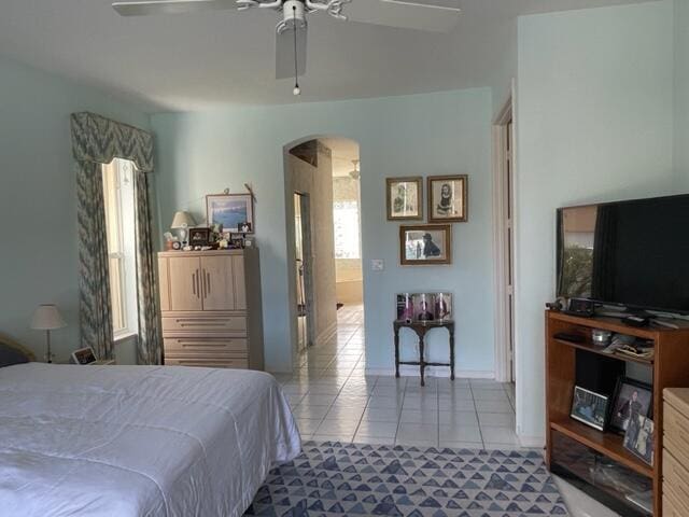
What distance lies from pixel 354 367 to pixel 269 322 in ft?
3.30

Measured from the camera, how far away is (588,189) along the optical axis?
109 inches

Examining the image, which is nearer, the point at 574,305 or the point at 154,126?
the point at 574,305

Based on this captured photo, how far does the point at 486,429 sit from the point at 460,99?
2851 millimetres

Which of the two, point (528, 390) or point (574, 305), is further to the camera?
point (528, 390)

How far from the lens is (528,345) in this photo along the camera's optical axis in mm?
2914

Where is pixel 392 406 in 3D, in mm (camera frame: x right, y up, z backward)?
(385, -1189, -3684)

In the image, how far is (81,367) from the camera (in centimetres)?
275

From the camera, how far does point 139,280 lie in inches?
174

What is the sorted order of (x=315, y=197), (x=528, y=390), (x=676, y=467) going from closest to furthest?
(x=676, y=467), (x=528, y=390), (x=315, y=197)

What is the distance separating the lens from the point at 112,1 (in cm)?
244

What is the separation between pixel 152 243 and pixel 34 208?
1.36 m

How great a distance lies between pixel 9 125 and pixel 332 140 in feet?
12.7

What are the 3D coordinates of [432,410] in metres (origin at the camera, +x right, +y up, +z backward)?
(0.68, -1.18, -3.56)

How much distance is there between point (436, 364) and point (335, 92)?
2673 mm

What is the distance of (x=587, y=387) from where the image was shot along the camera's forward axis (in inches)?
102

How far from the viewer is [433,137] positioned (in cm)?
431

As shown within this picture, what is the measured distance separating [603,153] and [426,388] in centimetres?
238

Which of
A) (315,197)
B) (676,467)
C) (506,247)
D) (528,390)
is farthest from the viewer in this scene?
(315,197)

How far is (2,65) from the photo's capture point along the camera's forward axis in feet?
10.3

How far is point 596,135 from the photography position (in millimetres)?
2754

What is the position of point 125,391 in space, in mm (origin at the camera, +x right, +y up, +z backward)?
(-1080, -656, -2262)

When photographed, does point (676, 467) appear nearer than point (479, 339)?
Yes
